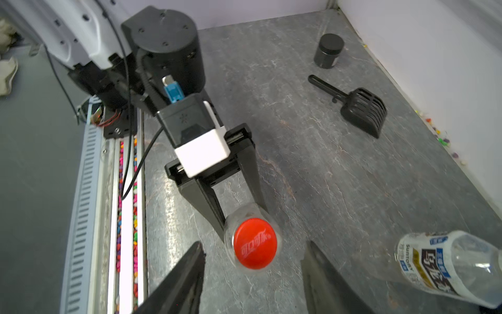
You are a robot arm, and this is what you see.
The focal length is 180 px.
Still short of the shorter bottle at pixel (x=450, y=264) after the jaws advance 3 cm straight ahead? yes
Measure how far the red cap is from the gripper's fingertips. ~2.5 cm
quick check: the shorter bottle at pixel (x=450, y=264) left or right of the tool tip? right
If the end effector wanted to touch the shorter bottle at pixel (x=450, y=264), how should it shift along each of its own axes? right by 20.2 cm; down by 8.8 cm; forward by 5.2 cm
